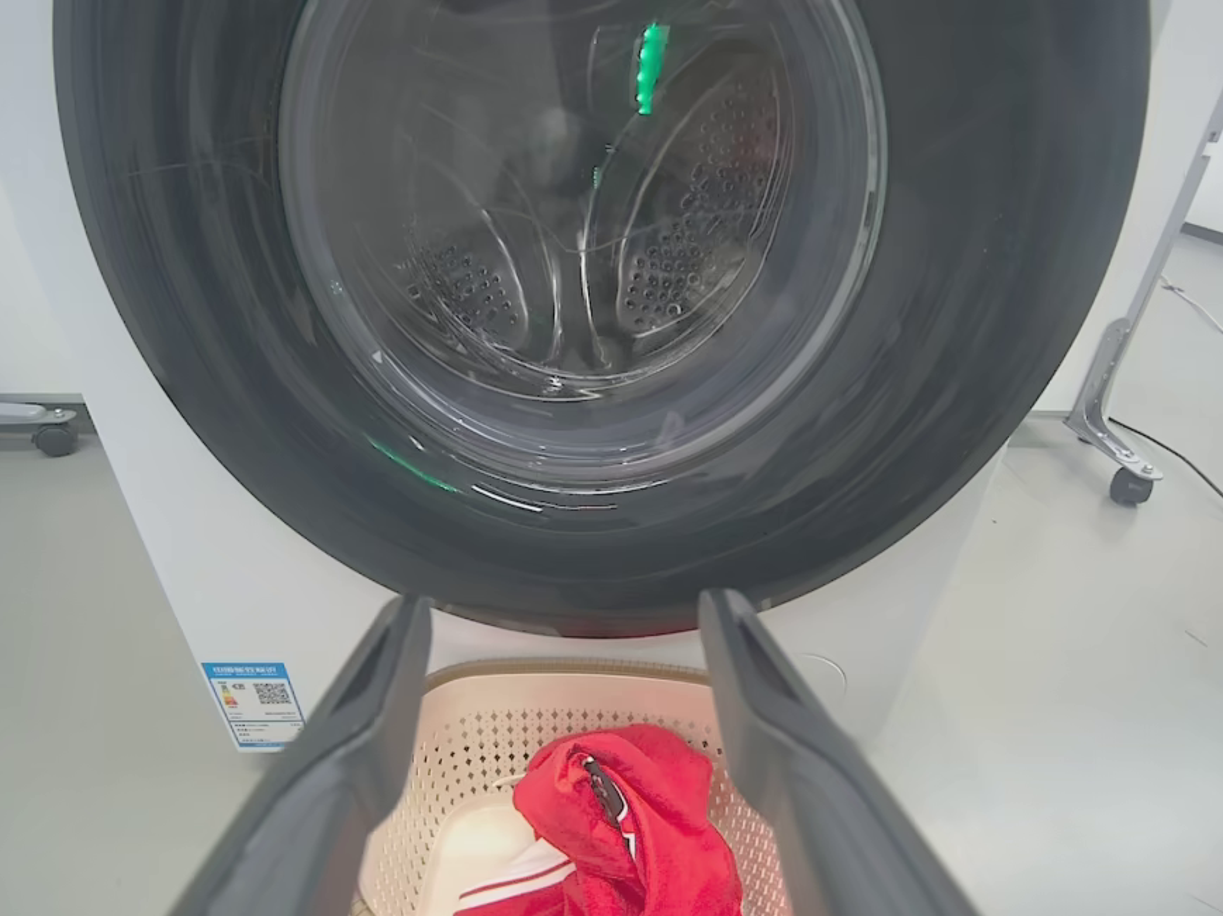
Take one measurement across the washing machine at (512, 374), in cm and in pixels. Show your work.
Actual size ≈ 51.6 cm
Edges: (80, 374), (1052, 374)
Size in the image = 1052 - 80 = 972 px
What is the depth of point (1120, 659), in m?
0.721
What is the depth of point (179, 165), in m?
0.329
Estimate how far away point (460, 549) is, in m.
0.427
